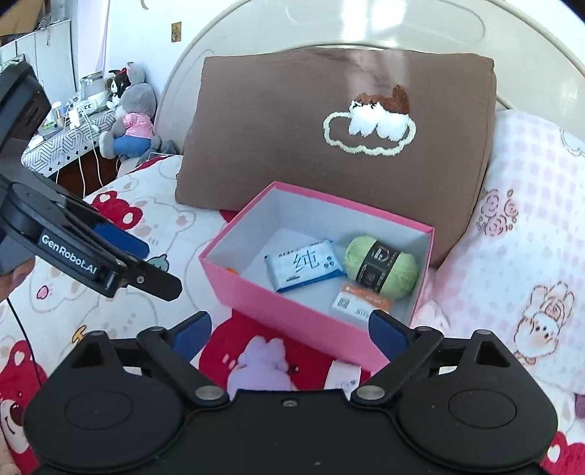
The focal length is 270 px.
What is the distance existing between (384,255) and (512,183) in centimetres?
23.2

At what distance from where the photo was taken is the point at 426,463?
35 millimetres

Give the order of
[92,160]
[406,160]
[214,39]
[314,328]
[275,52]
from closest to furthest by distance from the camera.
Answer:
[314,328] → [406,160] → [275,52] → [214,39] → [92,160]

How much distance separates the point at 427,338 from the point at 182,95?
996 mm

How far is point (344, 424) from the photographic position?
49mm

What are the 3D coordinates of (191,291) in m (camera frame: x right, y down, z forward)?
(-0.170, 0.066, 0.452)

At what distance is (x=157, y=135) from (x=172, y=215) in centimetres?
63.4

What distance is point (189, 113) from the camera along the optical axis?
0.81 metres

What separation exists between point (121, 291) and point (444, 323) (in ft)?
1.86

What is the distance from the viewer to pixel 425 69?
299 millimetres

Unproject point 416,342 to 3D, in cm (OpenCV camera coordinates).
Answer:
(4.3, 3.0, 8.1)

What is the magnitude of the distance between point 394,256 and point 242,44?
24.34 inches

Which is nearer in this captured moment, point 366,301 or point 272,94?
point 366,301

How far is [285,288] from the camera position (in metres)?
0.43

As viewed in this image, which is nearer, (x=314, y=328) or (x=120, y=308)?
(x=314, y=328)

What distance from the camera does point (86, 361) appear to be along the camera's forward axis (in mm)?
64

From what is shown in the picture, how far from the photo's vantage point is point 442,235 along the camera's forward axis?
1.272 ft

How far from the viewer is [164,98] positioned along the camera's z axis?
0.84 m

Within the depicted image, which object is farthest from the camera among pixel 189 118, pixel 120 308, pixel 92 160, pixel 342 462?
pixel 92 160

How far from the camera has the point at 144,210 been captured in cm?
61.0

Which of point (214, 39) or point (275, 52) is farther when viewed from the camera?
point (214, 39)

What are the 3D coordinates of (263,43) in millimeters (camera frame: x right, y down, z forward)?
(-60, -496, 501)

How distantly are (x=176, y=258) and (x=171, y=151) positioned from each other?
2.157ft
